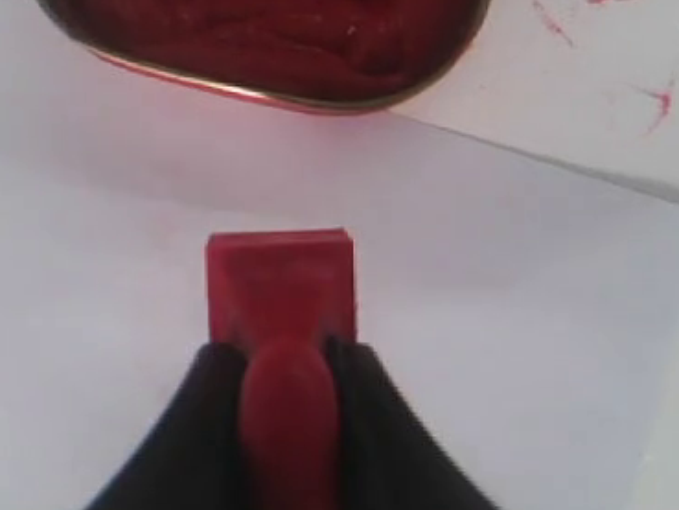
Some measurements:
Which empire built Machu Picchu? The Inca Empire
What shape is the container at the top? The visible part looks like a rounded oval.
how far away is point x=492, y=201 from the camera in this shot
Measure in centimeters. Format: JSON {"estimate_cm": 18.0}
In this picture, how far from the camera is the spot at x=280, y=282, in centimeters? Format: JSON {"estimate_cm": 12.1}
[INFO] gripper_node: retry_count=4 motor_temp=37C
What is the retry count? 4
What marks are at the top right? Thin red smears
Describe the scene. A red object with a flat, squarish end sits between dark gripper fingers over a white surface. Above it is a container with a metallic rim and a red inside, partly cut off by the top of the photo. A pale area at the upper right has some red smears.
